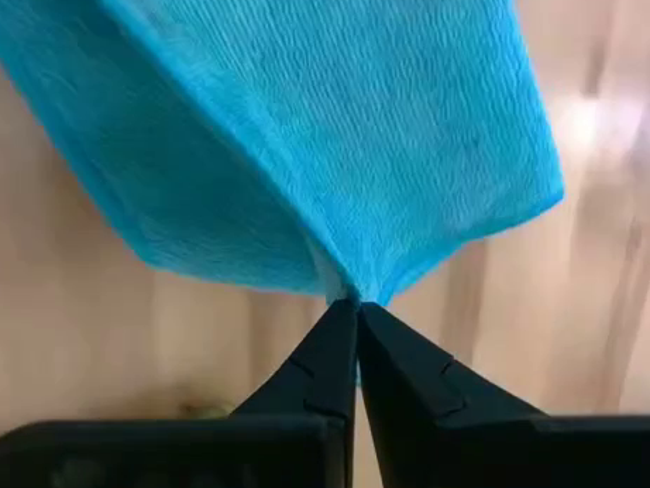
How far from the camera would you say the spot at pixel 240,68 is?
13.6 centimetres.
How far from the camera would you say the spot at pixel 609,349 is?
23.0 centimetres.
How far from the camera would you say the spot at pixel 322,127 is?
14.4 centimetres.
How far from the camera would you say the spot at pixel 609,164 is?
19.8 centimetres.
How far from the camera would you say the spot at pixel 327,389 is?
6.4 centimetres.
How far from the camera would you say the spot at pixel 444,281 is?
18.6 centimetres.
